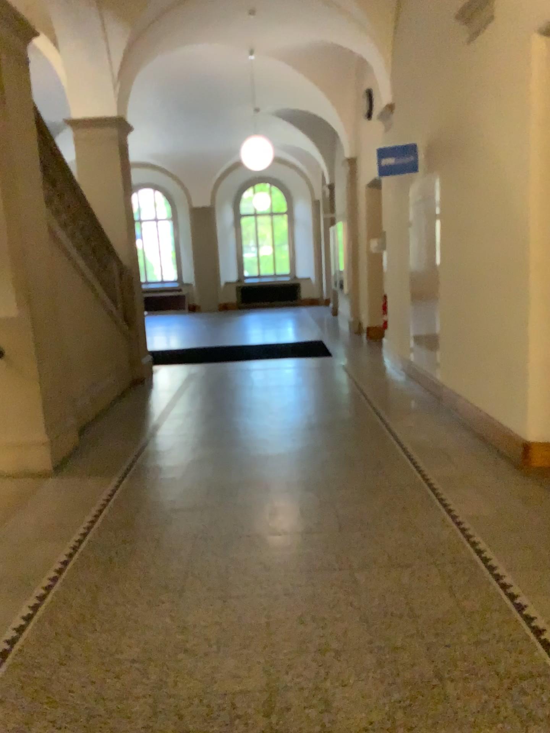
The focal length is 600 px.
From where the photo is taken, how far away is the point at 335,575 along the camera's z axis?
2.81 meters

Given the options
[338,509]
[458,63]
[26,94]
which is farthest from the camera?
[458,63]

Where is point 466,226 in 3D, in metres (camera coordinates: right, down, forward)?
(1.52, -1.04, 4.73)

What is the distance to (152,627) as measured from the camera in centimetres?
248

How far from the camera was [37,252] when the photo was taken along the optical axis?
440 centimetres

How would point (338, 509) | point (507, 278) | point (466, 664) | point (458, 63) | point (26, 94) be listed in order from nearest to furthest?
point (466, 664) → point (338, 509) → point (507, 278) → point (26, 94) → point (458, 63)

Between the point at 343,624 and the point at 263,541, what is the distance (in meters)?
0.82

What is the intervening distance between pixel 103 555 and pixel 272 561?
2.91ft

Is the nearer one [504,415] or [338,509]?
[338,509]

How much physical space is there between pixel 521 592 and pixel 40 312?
3646 mm

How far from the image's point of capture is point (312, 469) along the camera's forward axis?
4.19m

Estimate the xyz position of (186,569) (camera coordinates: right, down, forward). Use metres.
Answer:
(-0.43, 1.03, 2.93)

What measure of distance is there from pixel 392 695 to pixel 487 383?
2.86 meters

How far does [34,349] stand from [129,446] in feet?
3.74

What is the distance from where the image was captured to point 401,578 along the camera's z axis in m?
2.75

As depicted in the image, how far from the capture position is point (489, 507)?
135 inches

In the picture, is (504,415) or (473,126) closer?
(504,415)

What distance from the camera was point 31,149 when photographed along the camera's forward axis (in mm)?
4363

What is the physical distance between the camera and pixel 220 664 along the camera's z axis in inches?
87.9

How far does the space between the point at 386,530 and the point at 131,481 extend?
1862 mm

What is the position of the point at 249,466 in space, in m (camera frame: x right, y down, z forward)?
(-0.18, 0.78, 4.32)

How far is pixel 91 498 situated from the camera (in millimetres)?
3904
